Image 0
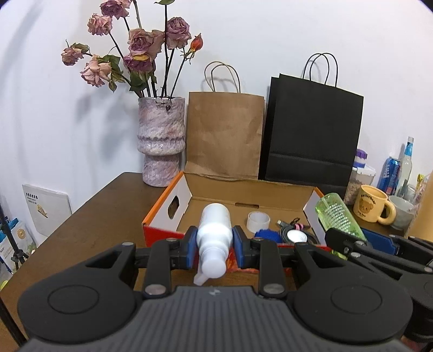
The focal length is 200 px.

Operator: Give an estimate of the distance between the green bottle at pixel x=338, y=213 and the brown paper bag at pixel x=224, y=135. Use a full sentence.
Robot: The straight-line distance between the green bottle at pixel x=338, y=213 and the brown paper bag at pixel x=224, y=135 is 397 mm.
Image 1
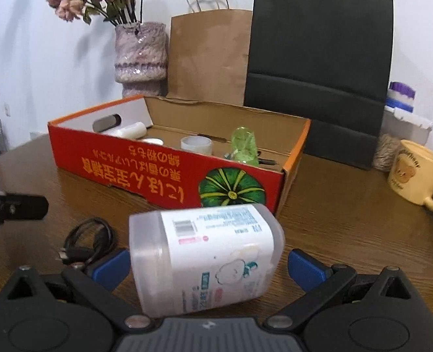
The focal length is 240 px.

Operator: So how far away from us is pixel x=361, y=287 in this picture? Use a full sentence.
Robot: From the viewpoint of this photo, pixel x=361, y=287 is 75 mm away.
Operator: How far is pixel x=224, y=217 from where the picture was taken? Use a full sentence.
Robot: From where the picture was taken, pixel x=224, y=217 is about 126 mm away.
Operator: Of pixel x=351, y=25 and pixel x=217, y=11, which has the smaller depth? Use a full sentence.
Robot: Between pixel x=217, y=11 and pixel x=351, y=25, the nearer to the camera turns out to be pixel x=351, y=25.
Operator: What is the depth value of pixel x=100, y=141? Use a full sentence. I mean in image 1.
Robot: Along the camera's viewing axis, pixel x=100, y=141 is 240 mm out.
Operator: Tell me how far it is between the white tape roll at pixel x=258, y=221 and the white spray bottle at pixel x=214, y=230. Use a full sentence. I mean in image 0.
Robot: The white spray bottle at pixel x=214, y=230 lies at a distance from the white tape roll at pixel x=258, y=221 of about 283 mm.
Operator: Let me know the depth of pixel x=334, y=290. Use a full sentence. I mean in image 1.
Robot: Measured from the camera, pixel x=334, y=290 is 69 mm away.
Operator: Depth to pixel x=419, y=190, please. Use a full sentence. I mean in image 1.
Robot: The camera depth at pixel x=419, y=190 is 276 mm.
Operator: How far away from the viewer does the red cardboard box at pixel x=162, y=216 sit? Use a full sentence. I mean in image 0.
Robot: Relative to the camera, the red cardboard box at pixel x=162, y=216 sits at a depth of 321 mm.
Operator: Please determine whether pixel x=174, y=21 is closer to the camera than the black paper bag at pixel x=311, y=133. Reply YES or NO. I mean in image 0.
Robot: YES
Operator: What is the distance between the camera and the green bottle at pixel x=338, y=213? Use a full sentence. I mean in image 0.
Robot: The green bottle at pixel x=338, y=213 is at a depth of 168 mm.
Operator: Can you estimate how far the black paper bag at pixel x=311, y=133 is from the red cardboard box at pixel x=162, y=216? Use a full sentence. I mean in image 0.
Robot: The black paper bag at pixel x=311, y=133 lies at a distance from the red cardboard box at pixel x=162, y=216 of about 396 mm.
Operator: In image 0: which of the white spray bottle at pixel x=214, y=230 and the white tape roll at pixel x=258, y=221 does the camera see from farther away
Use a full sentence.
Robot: Checking the white spray bottle at pixel x=214, y=230 against the white tape roll at pixel x=258, y=221, the farther from the camera turns out to be the white tape roll.
